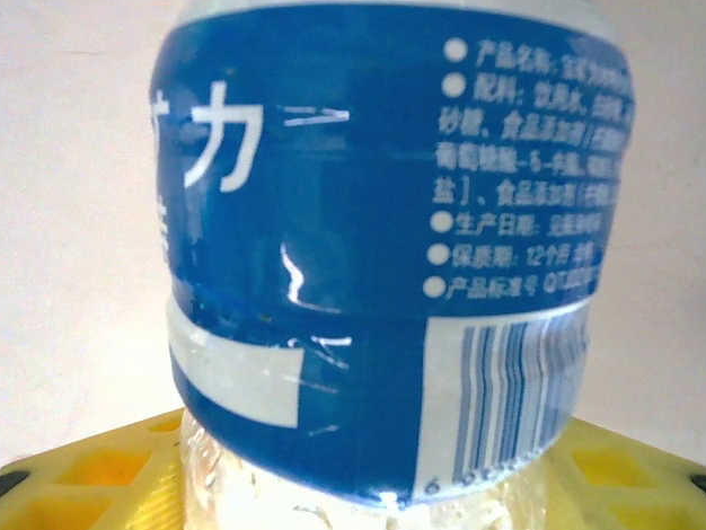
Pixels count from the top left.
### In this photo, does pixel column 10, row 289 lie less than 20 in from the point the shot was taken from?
yes

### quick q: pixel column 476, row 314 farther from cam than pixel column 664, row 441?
no

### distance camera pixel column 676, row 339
6.9 in or so.

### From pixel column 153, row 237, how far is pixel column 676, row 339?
Looks like 8.8 in.

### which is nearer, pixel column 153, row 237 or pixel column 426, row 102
The closer one is pixel column 426, row 102.

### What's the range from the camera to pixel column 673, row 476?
Estimated at 2.5 in.

